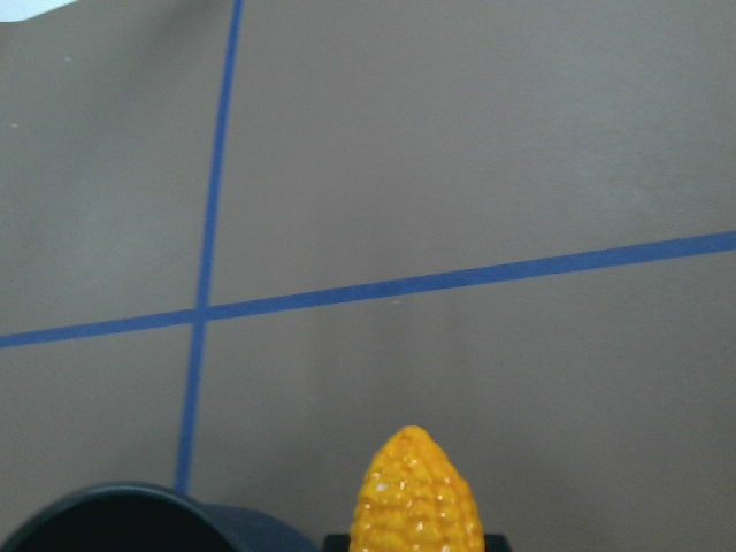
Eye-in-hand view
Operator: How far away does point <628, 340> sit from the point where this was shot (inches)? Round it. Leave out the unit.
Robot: 10
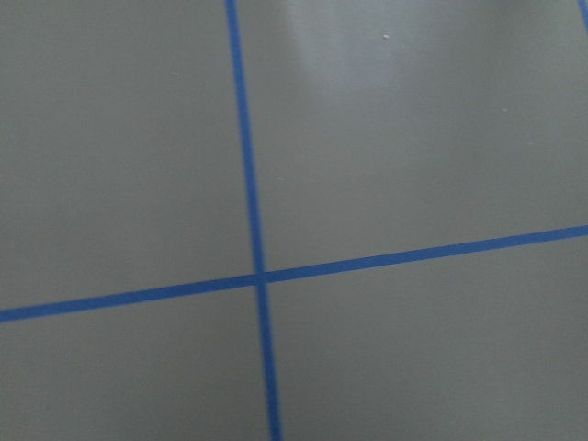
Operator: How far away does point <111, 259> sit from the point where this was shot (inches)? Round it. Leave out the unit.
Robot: 14
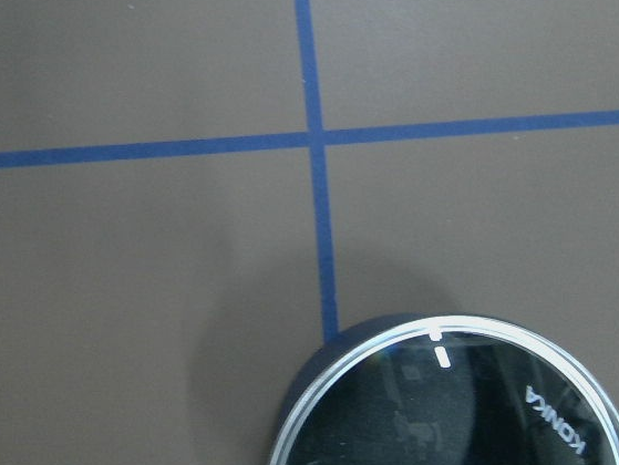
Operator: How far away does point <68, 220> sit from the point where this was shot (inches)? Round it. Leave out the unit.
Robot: 12
